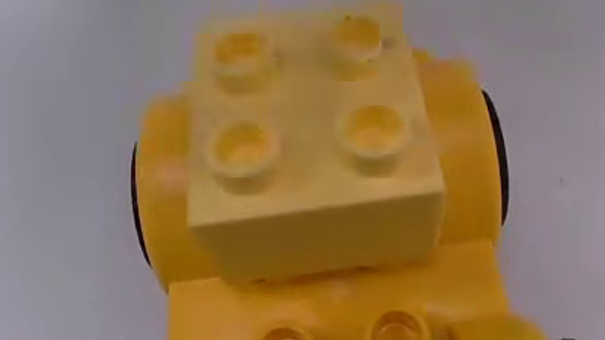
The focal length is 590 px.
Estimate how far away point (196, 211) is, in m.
0.075
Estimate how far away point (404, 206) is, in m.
0.078
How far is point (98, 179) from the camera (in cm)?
12.7
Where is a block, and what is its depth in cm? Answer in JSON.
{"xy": [316, 176], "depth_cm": 7.8}
